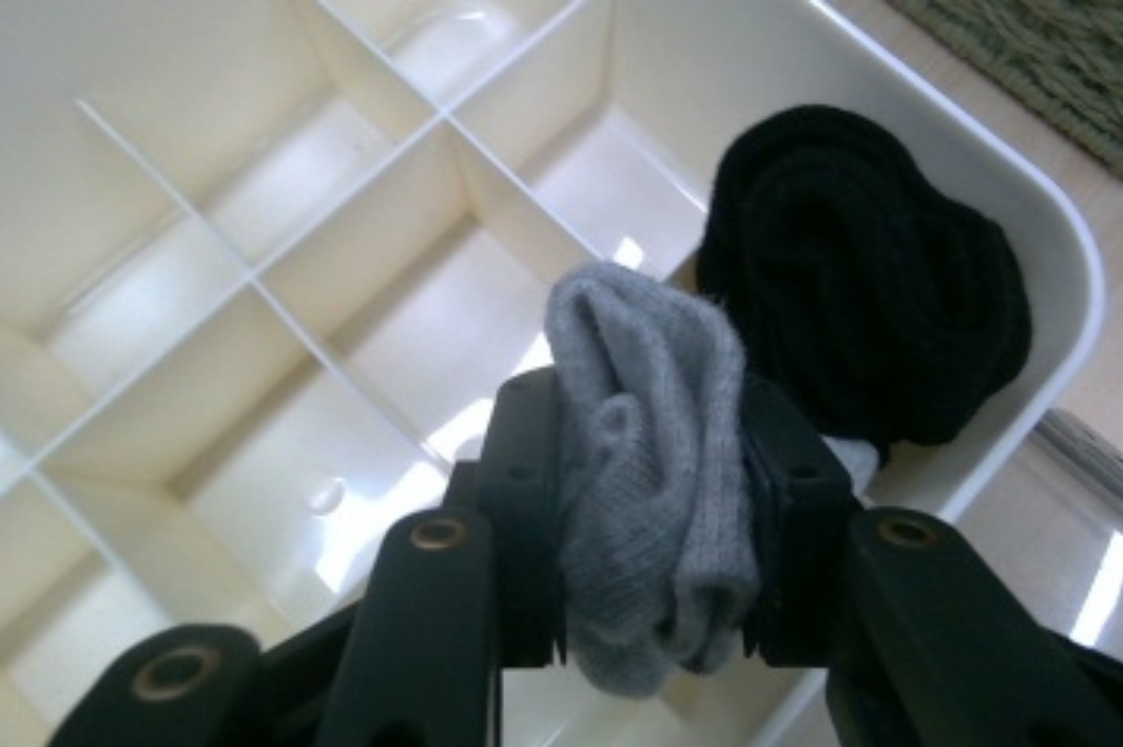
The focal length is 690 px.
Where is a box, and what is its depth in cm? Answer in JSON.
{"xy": [254, 200], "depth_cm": 20.1}
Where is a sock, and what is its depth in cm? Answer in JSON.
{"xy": [862, 273], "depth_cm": 11.3}
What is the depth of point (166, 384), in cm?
15.0
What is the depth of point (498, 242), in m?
0.201
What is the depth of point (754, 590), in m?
0.078
